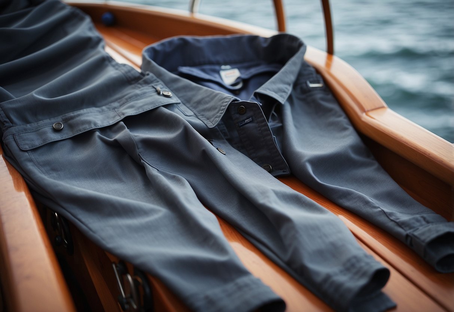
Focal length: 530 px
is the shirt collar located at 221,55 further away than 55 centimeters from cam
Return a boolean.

True

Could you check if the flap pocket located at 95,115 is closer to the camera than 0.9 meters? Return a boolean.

True

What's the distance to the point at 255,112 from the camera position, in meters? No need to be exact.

About 0.62 meters.

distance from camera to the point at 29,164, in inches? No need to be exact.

About 22 inches.

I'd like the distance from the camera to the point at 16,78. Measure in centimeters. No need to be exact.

About 69 centimeters.

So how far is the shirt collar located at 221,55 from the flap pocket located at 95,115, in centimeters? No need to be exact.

About 24 centimeters.

